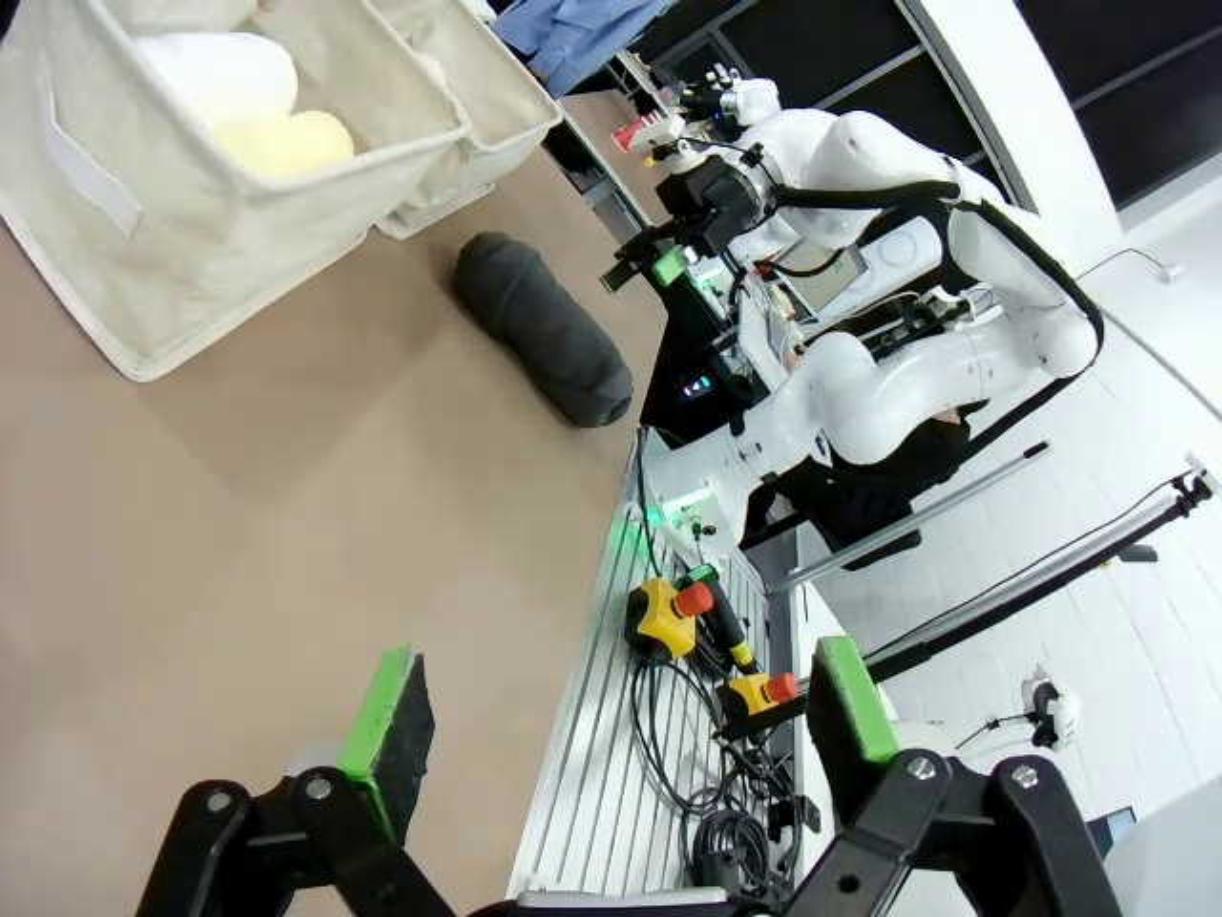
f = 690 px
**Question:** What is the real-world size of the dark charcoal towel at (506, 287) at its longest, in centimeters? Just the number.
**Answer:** 21.3

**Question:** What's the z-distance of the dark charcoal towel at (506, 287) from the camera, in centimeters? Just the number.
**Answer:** 58.2

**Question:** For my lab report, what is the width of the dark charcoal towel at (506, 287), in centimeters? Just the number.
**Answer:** 6.9

